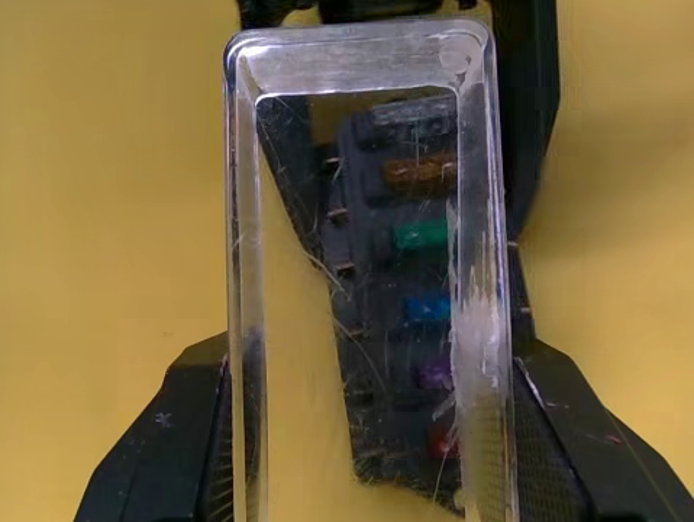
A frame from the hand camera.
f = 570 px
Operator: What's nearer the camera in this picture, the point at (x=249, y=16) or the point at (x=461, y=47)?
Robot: The point at (x=461, y=47).
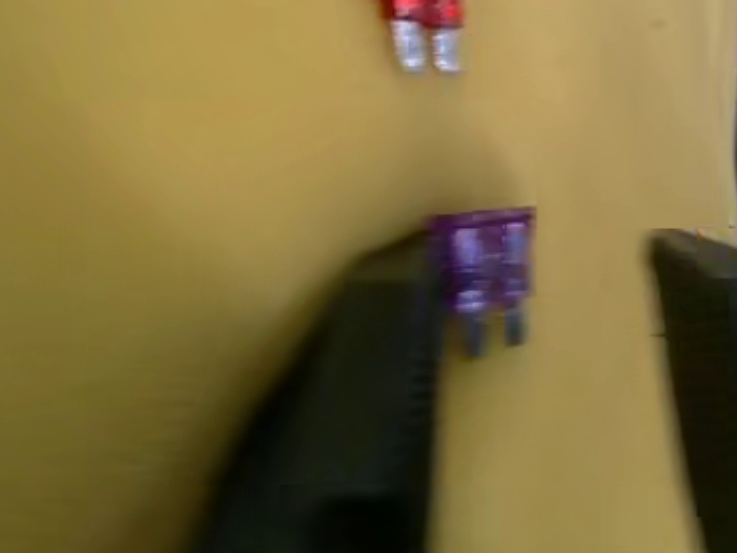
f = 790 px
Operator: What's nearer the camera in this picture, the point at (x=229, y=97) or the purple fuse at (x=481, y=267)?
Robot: The point at (x=229, y=97).
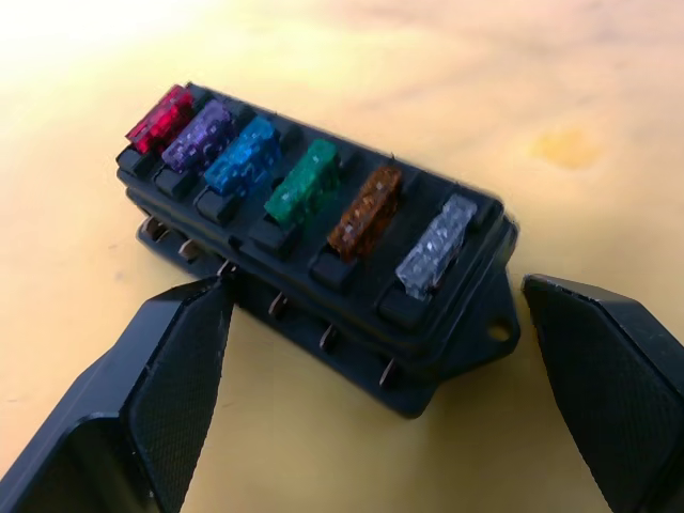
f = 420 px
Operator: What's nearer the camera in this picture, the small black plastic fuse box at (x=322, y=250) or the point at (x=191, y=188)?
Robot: The small black plastic fuse box at (x=322, y=250).
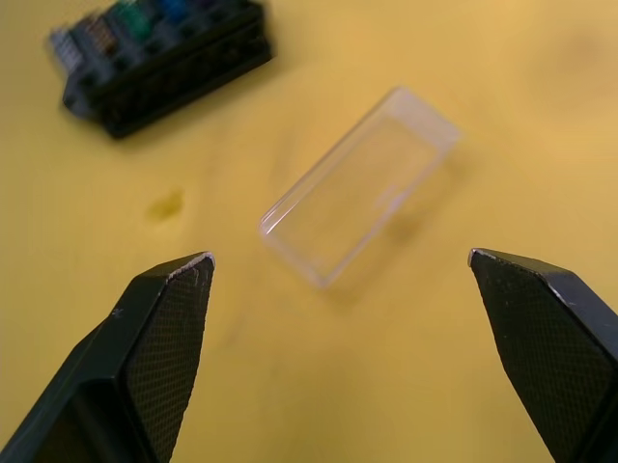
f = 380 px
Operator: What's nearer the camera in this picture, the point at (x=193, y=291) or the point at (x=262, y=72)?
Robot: The point at (x=193, y=291).
